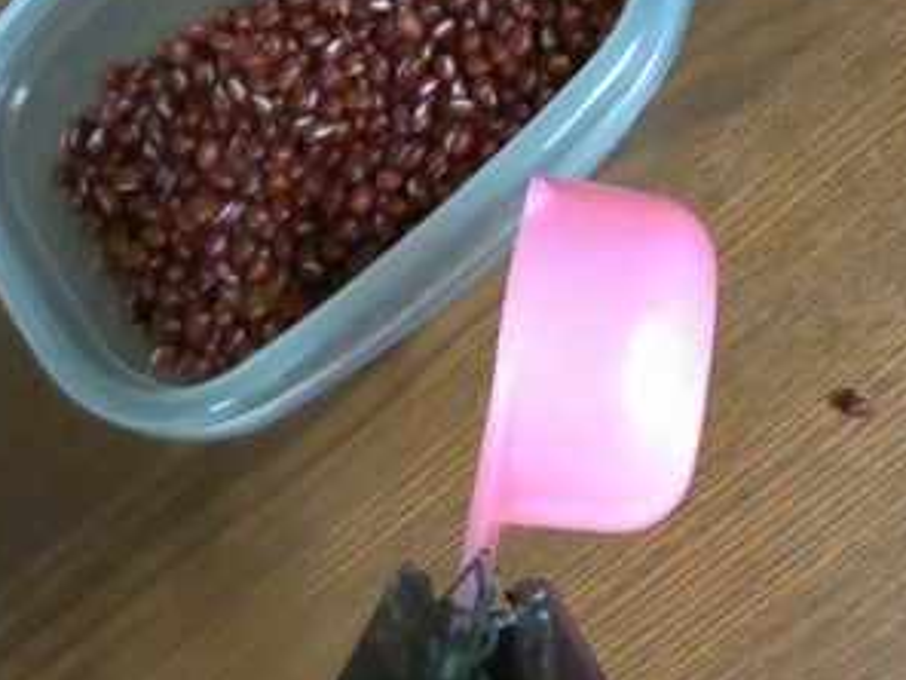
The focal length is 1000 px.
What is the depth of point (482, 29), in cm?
22.9
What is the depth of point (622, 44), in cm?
18.2
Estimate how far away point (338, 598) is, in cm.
25.2
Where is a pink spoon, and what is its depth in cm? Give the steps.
Location: (610, 283)
Opposite edges: (576, 527), (630, 191)
Apparent size = √((630 − 576)² + (527 − 191)²) = 340 px
Actual size ≈ 4.2 cm
Distance from the camera = focal length × actual size ÷ apparent size = 1000 × 4.2 ÷ 340 = 12.4 cm
